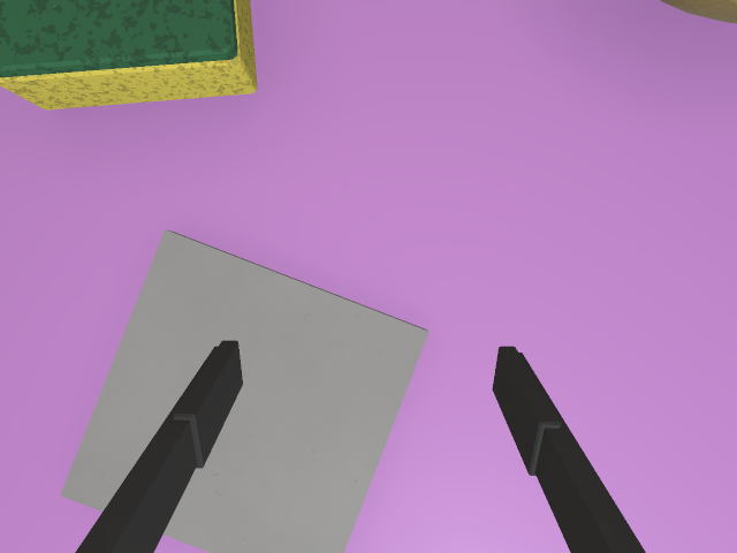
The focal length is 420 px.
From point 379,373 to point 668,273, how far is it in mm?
124

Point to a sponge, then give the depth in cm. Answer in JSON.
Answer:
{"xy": [124, 51], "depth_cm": 13.4}

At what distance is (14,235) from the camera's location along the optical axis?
16.6 cm

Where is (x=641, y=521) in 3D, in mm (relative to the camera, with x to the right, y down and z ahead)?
(110, 98, 168)

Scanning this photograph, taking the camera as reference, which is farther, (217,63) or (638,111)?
(638,111)

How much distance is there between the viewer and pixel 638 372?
6.62 inches

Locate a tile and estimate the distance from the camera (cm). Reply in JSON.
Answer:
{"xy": [281, 416], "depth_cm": 15.9}

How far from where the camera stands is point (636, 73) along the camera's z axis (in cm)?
16.9

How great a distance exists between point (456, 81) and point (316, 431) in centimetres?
14.9

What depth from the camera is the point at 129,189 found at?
0.545 ft

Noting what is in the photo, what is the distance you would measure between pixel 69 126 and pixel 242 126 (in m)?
0.068

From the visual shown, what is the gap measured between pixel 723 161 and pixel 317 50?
0.170 meters

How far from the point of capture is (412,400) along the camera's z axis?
167 mm

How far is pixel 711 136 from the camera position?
0.555 ft

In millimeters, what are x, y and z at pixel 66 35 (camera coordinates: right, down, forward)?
(-97, -77, 134)

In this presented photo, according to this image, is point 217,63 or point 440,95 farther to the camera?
point 440,95

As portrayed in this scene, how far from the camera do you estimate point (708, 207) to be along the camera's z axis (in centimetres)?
16.9

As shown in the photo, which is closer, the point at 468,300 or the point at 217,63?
the point at 217,63

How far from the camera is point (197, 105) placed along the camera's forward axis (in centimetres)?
16.7
